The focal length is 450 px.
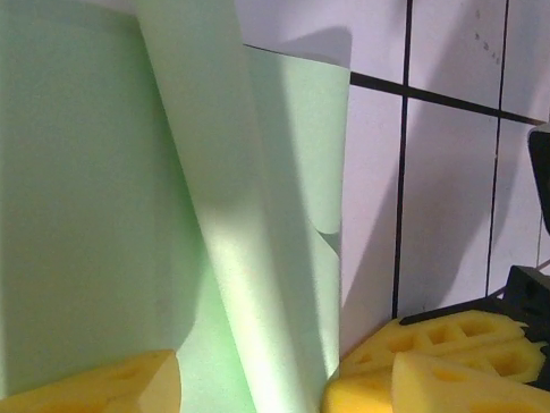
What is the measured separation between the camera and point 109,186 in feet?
0.280

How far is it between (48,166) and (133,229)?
20mm

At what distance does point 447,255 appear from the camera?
0.200 meters

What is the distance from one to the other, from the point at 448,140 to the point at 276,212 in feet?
0.349

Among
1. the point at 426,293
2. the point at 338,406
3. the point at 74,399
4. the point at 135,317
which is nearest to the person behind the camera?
the point at 74,399

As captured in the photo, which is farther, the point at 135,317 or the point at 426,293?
the point at 426,293

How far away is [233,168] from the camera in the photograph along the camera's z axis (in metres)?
0.090

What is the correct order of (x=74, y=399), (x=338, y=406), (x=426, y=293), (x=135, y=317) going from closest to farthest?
(x=74, y=399), (x=135, y=317), (x=338, y=406), (x=426, y=293)

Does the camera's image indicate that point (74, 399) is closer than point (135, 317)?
Yes

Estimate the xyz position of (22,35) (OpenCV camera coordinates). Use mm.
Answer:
(-41, -28, 73)

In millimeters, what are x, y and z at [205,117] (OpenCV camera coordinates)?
(-13, -17, 86)

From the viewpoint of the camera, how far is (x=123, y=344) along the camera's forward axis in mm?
90

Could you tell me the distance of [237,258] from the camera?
0.095m

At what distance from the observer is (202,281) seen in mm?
103

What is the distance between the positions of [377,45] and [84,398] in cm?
12.8

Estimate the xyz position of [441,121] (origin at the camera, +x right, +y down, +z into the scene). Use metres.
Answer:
(0.069, -0.035, 0.184)

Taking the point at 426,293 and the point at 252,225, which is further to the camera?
the point at 426,293

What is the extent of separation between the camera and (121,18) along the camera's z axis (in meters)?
0.084

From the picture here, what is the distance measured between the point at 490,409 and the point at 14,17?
9.9 cm

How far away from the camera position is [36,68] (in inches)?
2.93

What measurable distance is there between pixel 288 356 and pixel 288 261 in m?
0.027

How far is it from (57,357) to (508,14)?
251mm

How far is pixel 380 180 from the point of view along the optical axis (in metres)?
0.154
